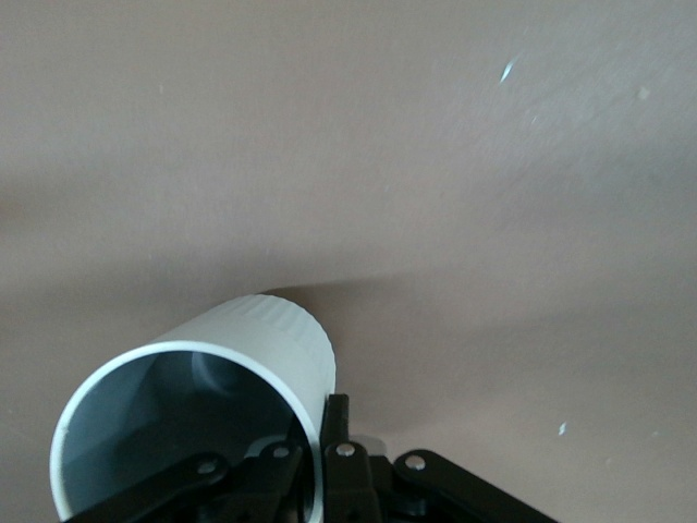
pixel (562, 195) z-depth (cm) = 20.4
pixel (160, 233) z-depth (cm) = 22.4
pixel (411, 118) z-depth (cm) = 20.3
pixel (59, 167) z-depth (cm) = 22.4
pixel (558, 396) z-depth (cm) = 22.0
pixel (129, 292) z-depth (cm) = 23.1
